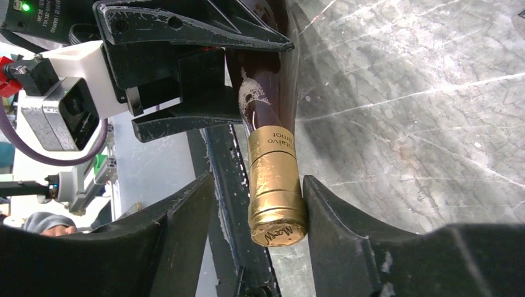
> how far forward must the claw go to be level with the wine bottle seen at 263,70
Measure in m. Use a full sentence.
The remaining forward travel before the fingers are even with the wine bottle seen at 263,70 is 0.081 meters.
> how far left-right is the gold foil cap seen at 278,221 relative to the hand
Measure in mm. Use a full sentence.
Seen from the wrist camera, the gold foil cap seen at 278,221 is offset from the fingertips by 11 millimeters right.
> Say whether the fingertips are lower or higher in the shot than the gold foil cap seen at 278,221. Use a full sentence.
In the shot, the fingertips appear higher than the gold foil cap seen at 278,221.
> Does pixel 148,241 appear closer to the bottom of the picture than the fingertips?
Yes.
